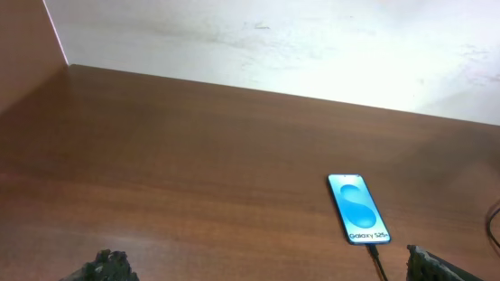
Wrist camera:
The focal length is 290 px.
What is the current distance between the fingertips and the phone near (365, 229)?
441 mm.
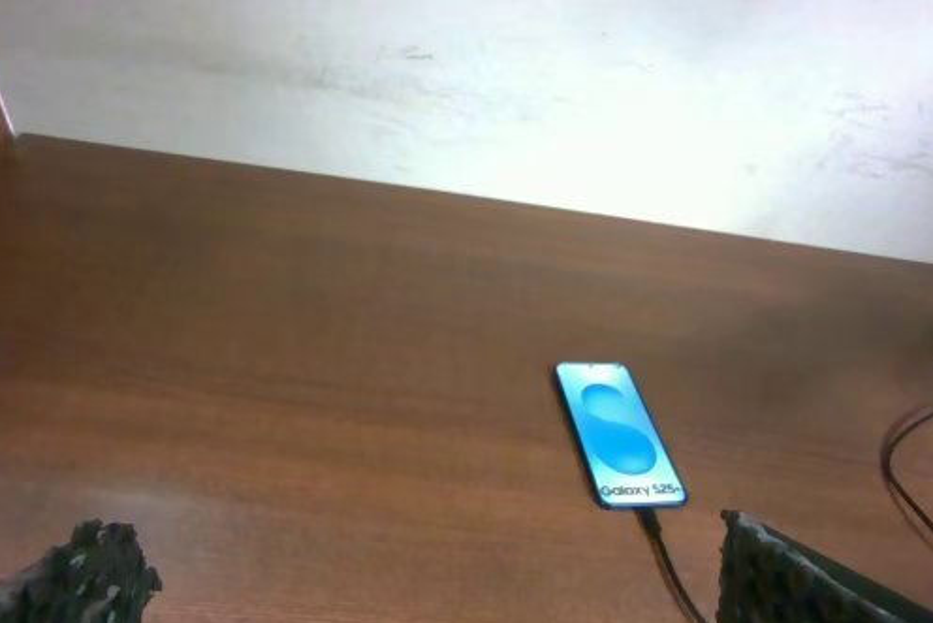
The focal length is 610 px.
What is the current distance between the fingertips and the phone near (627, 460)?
448 mm.
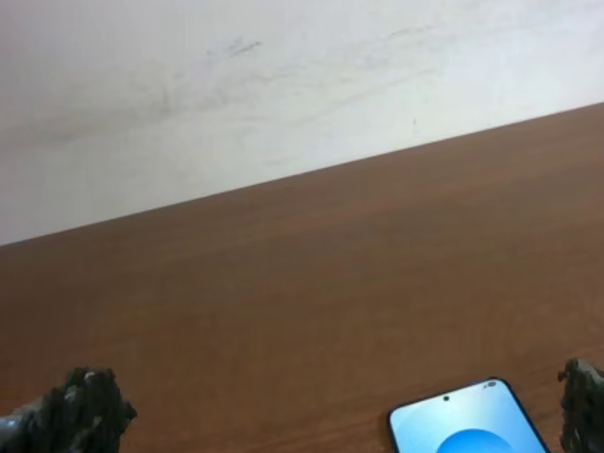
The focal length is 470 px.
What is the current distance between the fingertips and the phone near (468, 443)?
189 mm.
